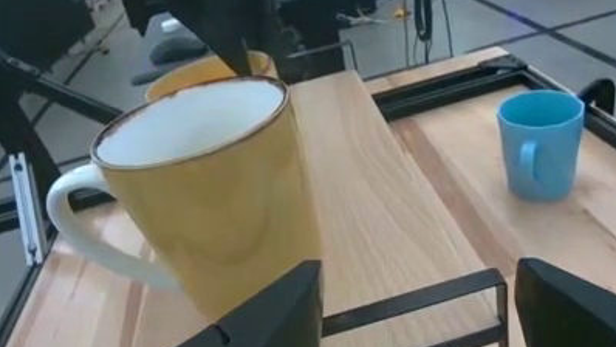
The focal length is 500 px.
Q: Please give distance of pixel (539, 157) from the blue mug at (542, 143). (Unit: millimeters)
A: Roughly 16 mm
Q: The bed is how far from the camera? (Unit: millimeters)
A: Can't see any bed
